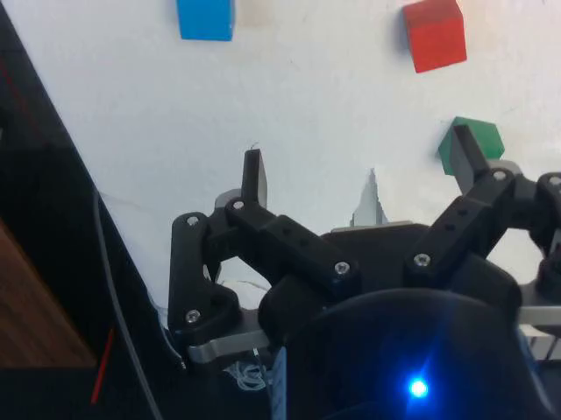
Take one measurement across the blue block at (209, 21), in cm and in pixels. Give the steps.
Actual span ≈ 5.0 cm
Endpoints: (179, 21), (233, 21)
Span in the image = 233 - 179 = 54 px
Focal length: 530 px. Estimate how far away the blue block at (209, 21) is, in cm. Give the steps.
Distance = focal length * actual span / span in the image = 530 * 5.0 / 54 = 49.1 cm
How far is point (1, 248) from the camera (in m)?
0.893
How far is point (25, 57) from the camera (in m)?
1.537
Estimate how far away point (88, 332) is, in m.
1.246
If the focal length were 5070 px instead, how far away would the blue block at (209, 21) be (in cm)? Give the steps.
Distance = focal length * actual span / span in the image = 5070 * 5.0 / 54 = 469.4 cm
